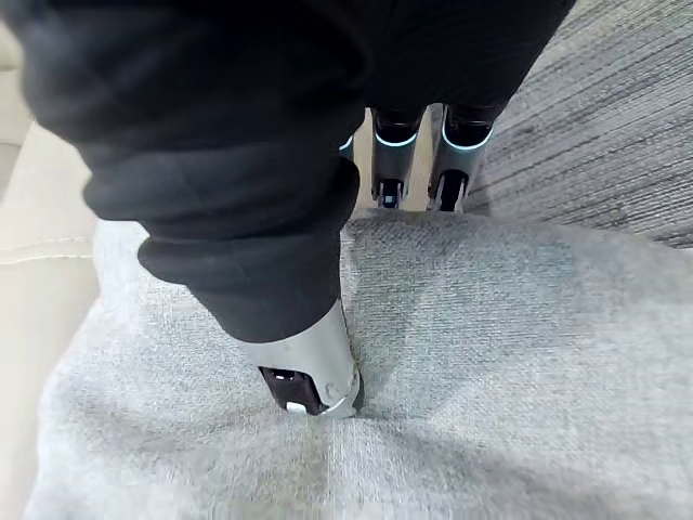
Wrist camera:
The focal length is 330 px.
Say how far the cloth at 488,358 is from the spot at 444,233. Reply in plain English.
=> Just about 4.6 centimeters.
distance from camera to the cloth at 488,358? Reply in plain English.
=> Close to 11.0 centimeters.
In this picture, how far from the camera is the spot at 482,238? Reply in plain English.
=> 11.9 centimeters or so.
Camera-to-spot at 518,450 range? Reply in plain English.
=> Its depth is about 10.3 centimeters.
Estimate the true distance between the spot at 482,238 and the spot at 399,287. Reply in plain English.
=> My estimate is 3.6 centimeters.
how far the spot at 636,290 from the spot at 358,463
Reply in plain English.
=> I get 11.4 centimeters.
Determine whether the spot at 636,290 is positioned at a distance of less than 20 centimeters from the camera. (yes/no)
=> yes
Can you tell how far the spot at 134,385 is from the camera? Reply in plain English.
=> Roughly 12.4 centimeters.
